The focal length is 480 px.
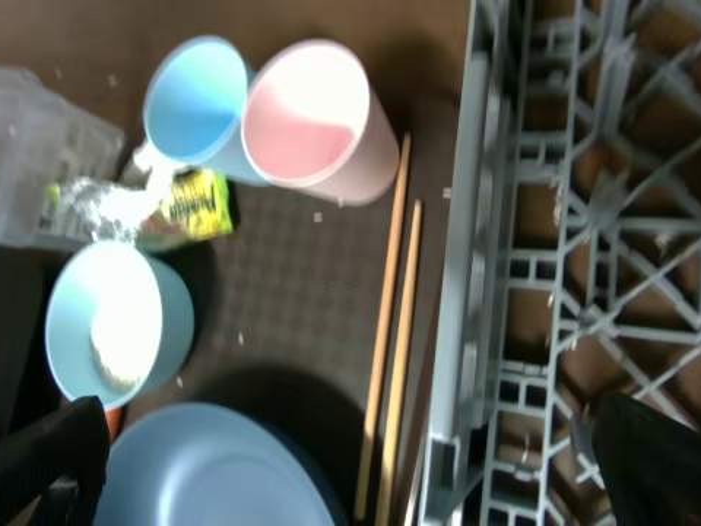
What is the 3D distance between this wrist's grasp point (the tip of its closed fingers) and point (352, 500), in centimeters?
22.5

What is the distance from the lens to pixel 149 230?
0.367 meters

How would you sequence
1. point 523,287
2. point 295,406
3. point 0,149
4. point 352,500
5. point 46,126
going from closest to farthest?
point 523,287 < point 352,500 < point 295,406 < point 46,126 < point 0,149

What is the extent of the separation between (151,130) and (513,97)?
215 millimetres

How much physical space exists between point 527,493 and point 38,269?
0.448m

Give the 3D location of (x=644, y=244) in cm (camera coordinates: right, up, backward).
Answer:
(15.1, 0.9, -24.1)

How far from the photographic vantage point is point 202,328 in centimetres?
35.8

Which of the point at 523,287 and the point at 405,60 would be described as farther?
the point at 405,60

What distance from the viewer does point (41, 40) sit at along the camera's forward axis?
0.504m

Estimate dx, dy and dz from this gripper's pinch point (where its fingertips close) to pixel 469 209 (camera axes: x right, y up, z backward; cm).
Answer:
(4.8, 5.6, -9.7)

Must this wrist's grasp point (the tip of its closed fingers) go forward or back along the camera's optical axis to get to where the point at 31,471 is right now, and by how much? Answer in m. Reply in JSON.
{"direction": "back", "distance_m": 0.026}

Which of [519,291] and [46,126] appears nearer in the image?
[519,291]

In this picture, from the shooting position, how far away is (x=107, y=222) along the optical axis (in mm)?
376

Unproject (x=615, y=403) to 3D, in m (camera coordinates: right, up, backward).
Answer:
(0.046, -0.024, -0.082)

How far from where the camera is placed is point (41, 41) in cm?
50.4

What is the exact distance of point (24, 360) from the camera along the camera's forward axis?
393 mm

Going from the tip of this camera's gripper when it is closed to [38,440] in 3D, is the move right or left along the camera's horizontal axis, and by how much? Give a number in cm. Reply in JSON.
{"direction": "left", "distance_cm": 4.8}

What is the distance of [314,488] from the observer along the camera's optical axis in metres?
0.252

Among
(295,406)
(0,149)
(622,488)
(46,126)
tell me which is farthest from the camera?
(0,149)

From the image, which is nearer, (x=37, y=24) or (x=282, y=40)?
(x=282, y=40)

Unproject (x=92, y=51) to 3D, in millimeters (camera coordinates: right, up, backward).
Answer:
(-255, 209, -465)

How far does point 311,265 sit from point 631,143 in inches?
8.02

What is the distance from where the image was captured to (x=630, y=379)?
0.784 ft

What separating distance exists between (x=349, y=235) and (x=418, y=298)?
64 mm

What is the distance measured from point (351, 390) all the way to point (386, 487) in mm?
60

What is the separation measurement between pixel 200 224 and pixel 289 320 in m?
0.108

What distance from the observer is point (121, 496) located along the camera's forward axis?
0.251ft
